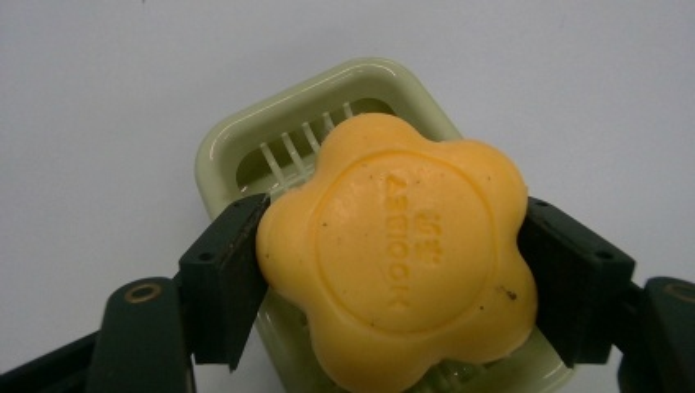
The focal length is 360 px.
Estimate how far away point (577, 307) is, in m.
0.067
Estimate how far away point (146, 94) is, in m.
0.167
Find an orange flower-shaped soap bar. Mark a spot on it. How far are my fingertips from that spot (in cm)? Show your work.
Where the fingertips would meet: pixel (378, 220), depth ≈ 11.4 cm
Orange flower-shaped soap bar: pixel (389, 254), depth ≈ 6.3 cm
Forward = object depth - fingertip depth = 6.3 - 11.4 = -5.1 cm
Right of the fingertips ≈ -0.2 cm
Down from the fingertips ≈ 0.3 cm
Total distance = sqrt(forward^2 + right^2 + down^2) = sqrt((-5.1)^2 + (-0.2)^2 + 0.3^2) = 5.1 cm
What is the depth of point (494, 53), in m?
0.169
